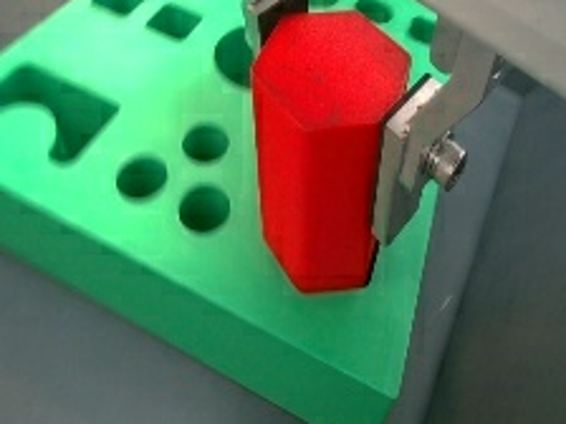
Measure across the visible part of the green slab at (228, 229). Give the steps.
Physical span ≈ 23.9 cm
Edge pixels: (51, 19), (385, 414)
Apparent span = sqrt((385 - 51)^2 + (414 - 19)^2) = 517 px
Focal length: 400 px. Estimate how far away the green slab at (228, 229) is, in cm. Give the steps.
Distance from the camera = focal length * physical span / apparent span = 400 * 23.9 / 517 = 18.5 cm
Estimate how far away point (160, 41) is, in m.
0.224
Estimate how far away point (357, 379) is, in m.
0.141
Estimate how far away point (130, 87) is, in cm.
20.3
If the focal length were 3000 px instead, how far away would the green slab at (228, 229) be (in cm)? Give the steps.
Distance from the camera = focal length * physical span / apparent span = 3000 * 23.9 / 517 = 138.7 cm
